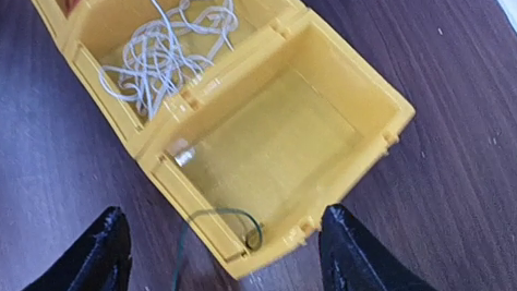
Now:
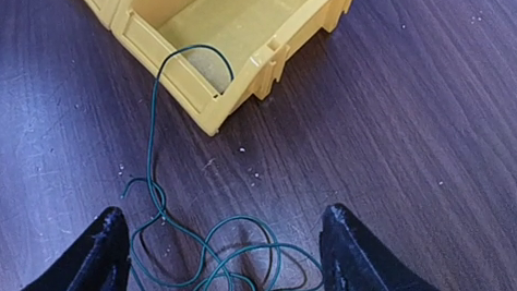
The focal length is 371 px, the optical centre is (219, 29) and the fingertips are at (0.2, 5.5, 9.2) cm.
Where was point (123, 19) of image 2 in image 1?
[152, 160]
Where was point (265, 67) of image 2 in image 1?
[296, 245]
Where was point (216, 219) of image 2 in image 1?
out of view
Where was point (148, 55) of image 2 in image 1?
[178, 200]
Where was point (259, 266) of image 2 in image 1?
out of view
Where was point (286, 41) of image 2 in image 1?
[317, 221]
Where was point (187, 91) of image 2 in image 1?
[215, 241]
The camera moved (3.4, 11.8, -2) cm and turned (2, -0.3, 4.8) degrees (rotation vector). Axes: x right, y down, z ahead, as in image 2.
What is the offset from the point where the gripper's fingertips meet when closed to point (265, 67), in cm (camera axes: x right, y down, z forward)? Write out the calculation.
Match in image 1: (296, 245)
Lens distortion: too large to triangulate
Depth ≈ 22.3 cm
Right of the camera = (x - centre x) × depth / focal length = (265 - 219) × 22.3 / 371 = 2.8 cm
Down from the camera = (y - centre y) × depth / focal length = (67 - 29) × 22.3 / 371 = 2.3 cm
From the fingertips = (right, down, depth) - fingertips = (2.8, 2.3, 22.3) - (0.2, 5.5, 9.2) = (2.6, -3.2, 13.1) cm
Between the fingers? no
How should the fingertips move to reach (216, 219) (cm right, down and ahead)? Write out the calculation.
Match in image 1: out of view, so can't triangulate
Depth ≈ 23.4 cm
Right of the camera ≈ -0.2 cm
Down from the camera ≈ 13.2 cm
From the fingertips = (right, down, depth) - fingertips = (-0.2, 13.2, 23.4) - (0.2, 5.5, 9.2) = (-0.4, 7.7, 14.2) cm
Between the fingers? no
